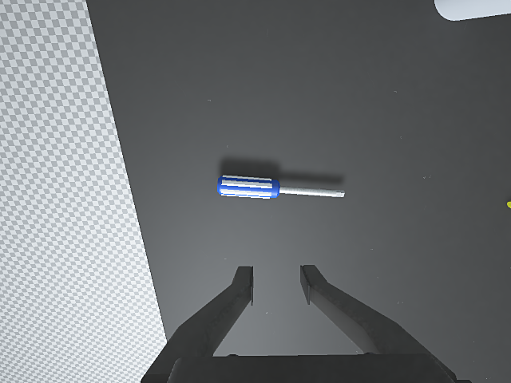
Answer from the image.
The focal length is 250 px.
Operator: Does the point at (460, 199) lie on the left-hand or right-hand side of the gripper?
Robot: right
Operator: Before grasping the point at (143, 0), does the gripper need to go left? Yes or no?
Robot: yes
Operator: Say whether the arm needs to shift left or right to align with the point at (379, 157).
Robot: right
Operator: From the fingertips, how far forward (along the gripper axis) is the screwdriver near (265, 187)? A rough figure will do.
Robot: 0.14 m
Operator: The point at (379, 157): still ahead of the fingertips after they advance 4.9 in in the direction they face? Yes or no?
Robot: yes
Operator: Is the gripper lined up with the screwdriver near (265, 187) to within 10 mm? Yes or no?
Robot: no
